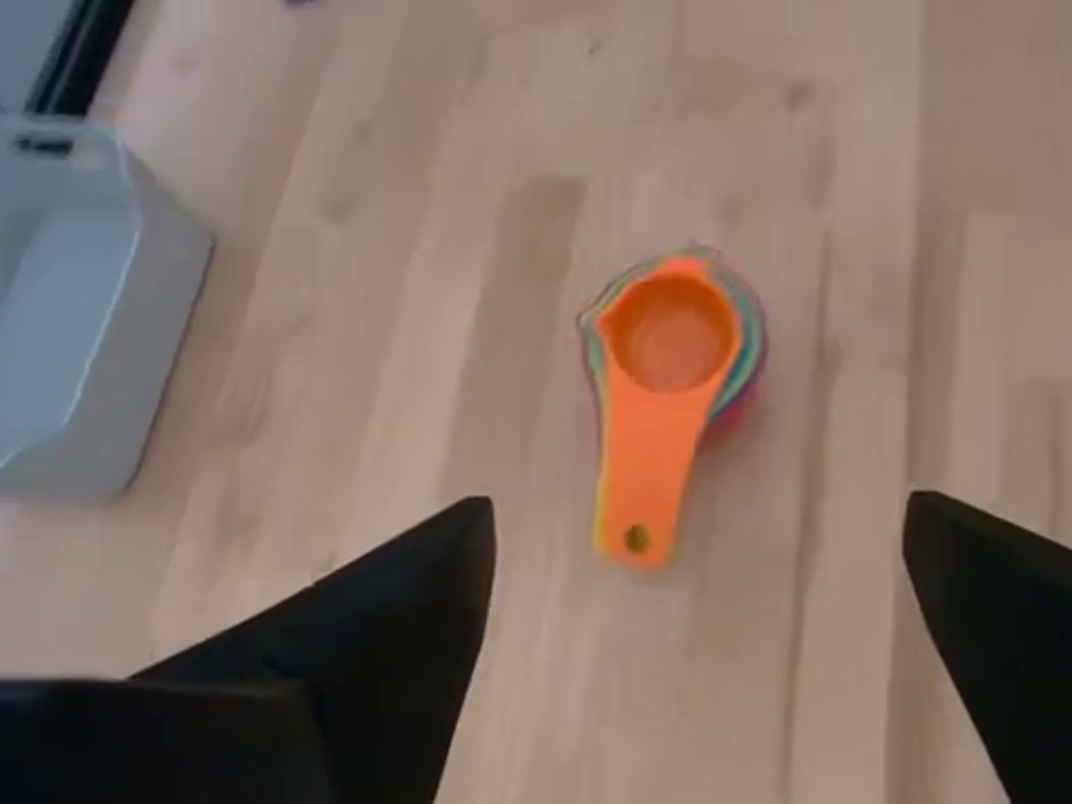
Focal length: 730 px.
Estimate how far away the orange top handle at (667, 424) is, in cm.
32.3
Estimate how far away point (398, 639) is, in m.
0.07
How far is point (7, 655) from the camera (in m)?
0.38
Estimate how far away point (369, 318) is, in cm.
41.4
